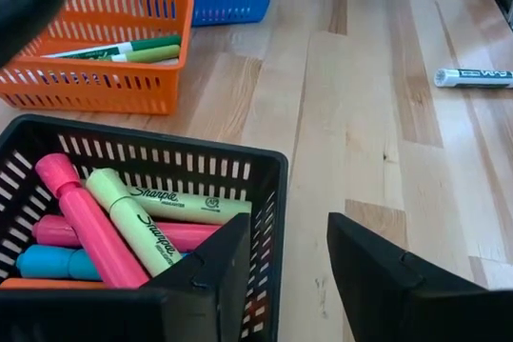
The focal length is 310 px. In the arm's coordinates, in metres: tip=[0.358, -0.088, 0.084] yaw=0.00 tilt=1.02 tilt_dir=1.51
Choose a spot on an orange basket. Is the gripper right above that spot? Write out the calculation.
Orange basket: pixel (39, 82)
Spot straight below the gripper: (277, 269)
Error right in the image ≈ -0.162 m
Error up in the image ≈ 0.129 m
Image right, in the arm's axes = (cos(yaw), sin(yaw)) = (cos(0.00), sin(0.00)) = (1.000, 0.000)
Image up, in the arm's axes = (-sin(yaw), cos(yaw)) = (0.000, 1.000)
Move = error right × image right + error up × image up = -0.162 × (1.000, 0.000) + 0.129 × (0.000, 1.000) = (-0.162, 0.129) m
Target = tip + move = (0.358, -0.088) + (-0.162, 0.129) = (0.196, 0.041) m
Length of the move = √((-0.162)² + 0.129²) = 0.207 m
Lined up (within 0.02 m)? 0.207 ≥ 0.02, so no
